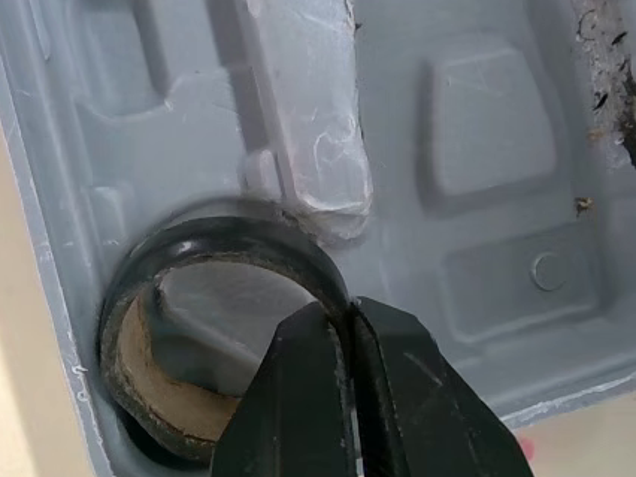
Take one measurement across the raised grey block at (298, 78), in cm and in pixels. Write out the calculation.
True size ≈ 1.8 cm
Opposite edges: (258, 87), (356, 66)
Apparent size = √((356 − 258)² + (87 − 66)²) = 100 px
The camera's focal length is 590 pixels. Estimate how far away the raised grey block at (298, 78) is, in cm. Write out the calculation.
Depth = focal length × true size ÷ apparent size = 590 × 1.8 ÷ 100 = 10.6 cm
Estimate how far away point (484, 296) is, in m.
0.123
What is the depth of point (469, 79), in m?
0.122
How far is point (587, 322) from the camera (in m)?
0.124
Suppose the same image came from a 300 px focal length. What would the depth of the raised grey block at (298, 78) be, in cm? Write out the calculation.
Depth = focal length × true size ÷ apparent size = 300 × 1.8 ÷ 100 = 5.4 cm
